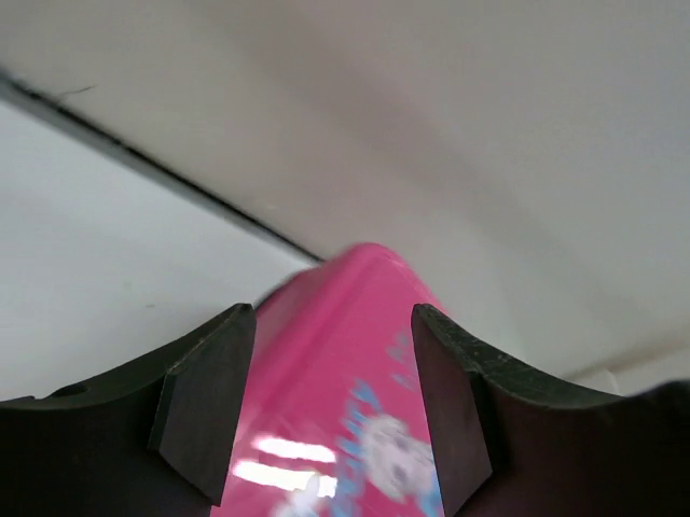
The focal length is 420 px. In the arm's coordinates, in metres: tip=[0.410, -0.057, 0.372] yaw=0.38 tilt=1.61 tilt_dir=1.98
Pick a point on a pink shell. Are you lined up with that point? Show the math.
Pink shell: at (323, 453)
Where the gripper would land, going straight down: (83, 502)
Gap right in the picture ≈ 0.089 m
Gap up in the picture ≈ 0.000 m
Picture right, in the arm's axes = (cos(yaw), sin(yaw)) = (cos(0.38), sin(0.38)) = (0.929, 0.371)
Picture up, in the arm's axes = (-sin(yaw), cos(yaw)) = (-0.371, 0.929)
Move = gap right · picture right + gap up · picture up = 0.089 · (0.929, 0.371) + 0.000 · (-0.371, 0.929) = (0.083, 0.033) m
New position = tip + move = (0.410, -0.057) + (0.083, 0.033) = (0.493, -0.024) m
Distance to move = √(0.083² + 0.033²) = 0.089 m
Lined up (within 0.02 m)? 0.089 ≥ 0.02, so no
